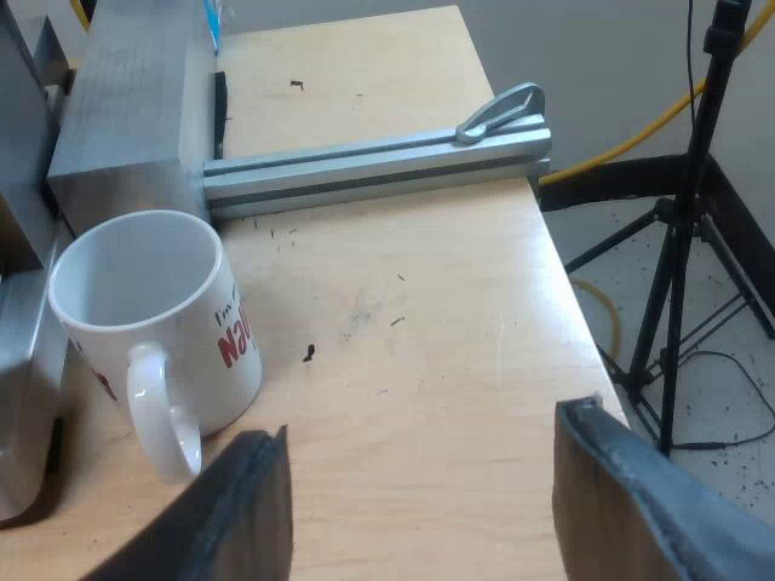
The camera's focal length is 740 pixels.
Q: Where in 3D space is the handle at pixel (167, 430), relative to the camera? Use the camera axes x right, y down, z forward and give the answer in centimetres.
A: -10.0, 5.5, 32.2
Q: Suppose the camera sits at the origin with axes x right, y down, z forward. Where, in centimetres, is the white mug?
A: -13.9, -0.4, 40.6
